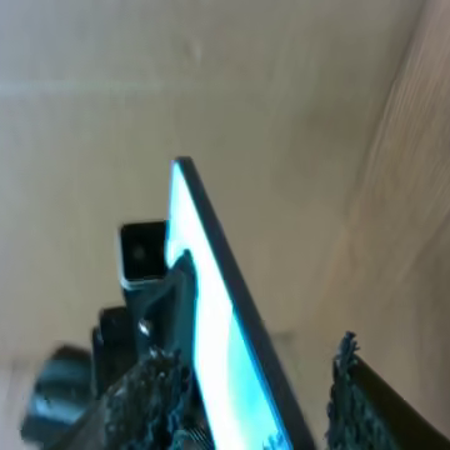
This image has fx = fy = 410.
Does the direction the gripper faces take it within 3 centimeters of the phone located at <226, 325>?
yes

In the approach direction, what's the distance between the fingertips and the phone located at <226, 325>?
About 3.4 centimeters along the axis.

